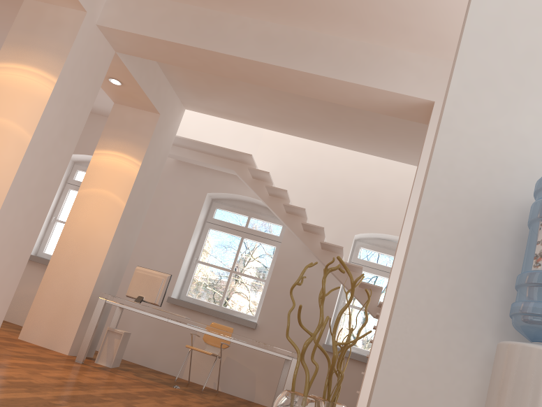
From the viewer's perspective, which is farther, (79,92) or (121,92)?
(121,92)

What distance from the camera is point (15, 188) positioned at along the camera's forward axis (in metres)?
5.22

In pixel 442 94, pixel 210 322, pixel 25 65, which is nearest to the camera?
pixel 442 94

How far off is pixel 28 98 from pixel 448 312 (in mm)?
4317

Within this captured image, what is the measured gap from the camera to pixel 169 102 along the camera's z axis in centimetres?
783

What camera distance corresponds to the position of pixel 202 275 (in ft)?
36.7

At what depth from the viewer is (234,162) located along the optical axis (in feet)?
28.6

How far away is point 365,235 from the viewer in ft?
29.5

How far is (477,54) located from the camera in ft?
8.34

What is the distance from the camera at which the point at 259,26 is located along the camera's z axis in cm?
551

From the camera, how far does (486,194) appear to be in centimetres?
238

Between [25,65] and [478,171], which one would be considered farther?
[25,65]

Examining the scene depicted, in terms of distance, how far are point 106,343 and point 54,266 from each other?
109 cm

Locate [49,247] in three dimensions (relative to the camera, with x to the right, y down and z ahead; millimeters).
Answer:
(-3567, 713, 10149)

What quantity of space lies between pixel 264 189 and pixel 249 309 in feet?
10.3

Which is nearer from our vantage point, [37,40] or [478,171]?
[478,171]

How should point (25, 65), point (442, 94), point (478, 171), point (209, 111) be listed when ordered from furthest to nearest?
point (209, 111) > point (25, 65) > point (442, 94) > point (478, 171)

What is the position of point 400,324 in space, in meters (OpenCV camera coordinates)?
(0.48, 0.45, 2.29)

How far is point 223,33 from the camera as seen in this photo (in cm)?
553

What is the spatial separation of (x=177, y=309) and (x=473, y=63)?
278 inches

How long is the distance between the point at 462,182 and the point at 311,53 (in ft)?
10.6

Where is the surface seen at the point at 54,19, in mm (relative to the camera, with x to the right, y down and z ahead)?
(-1937, -1646, 5555)

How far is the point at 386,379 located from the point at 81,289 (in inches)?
220
